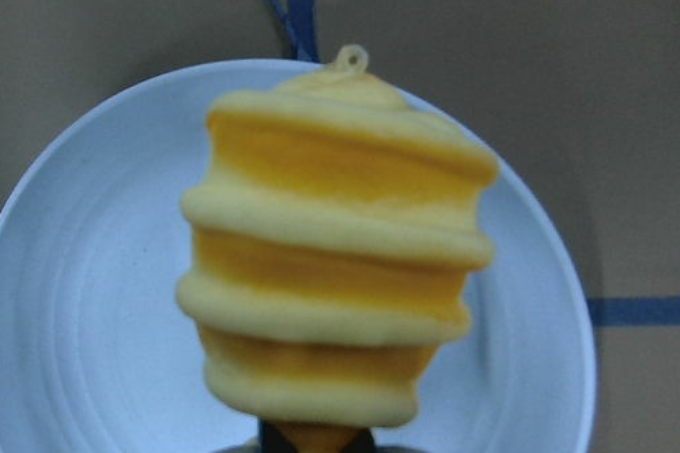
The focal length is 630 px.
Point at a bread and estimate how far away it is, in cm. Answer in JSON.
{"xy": [337, 263], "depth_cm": 12.0}
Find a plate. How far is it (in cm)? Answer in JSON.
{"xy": [82, 314], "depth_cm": 23.1}
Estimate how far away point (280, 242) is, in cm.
11.9
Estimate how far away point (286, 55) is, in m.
0.214
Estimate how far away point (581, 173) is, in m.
0.204
